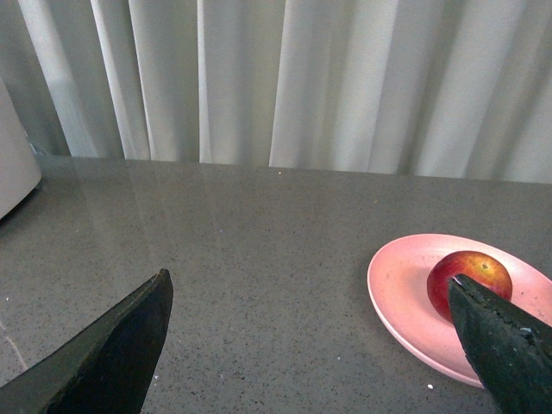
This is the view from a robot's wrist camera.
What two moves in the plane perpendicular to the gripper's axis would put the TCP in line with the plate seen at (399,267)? Right: 15.7 cm / down: 22.3 cm
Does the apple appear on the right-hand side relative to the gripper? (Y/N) Y
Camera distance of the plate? 45.6 cm
